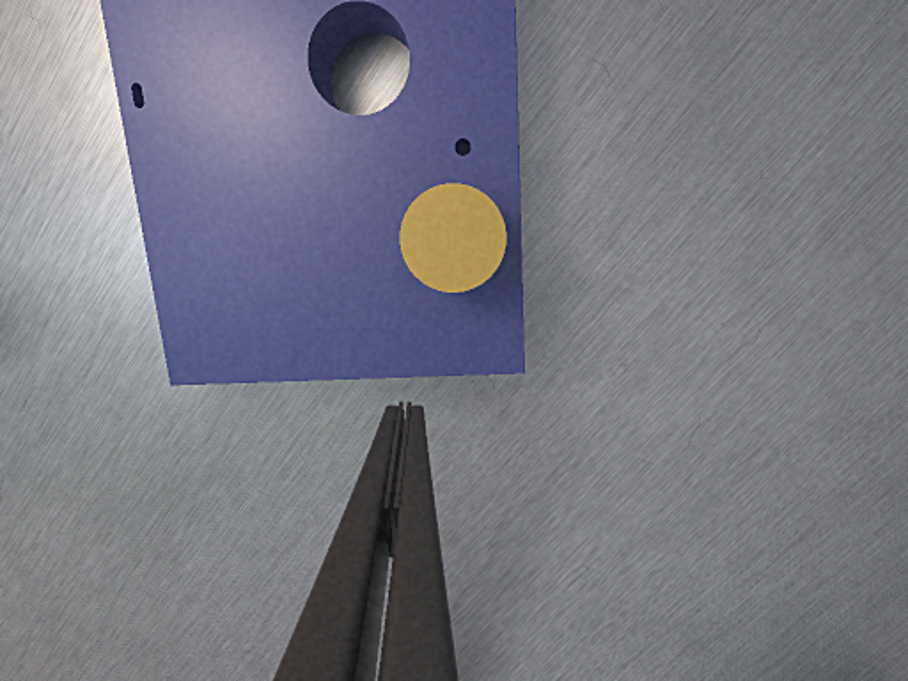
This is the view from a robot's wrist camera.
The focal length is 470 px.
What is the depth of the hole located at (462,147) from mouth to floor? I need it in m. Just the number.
0.013
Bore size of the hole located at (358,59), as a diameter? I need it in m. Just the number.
0.050
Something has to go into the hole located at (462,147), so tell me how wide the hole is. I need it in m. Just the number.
0.008
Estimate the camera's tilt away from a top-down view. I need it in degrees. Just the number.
12
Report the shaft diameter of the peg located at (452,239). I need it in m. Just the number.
0.048
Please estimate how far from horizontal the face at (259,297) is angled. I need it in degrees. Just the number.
0
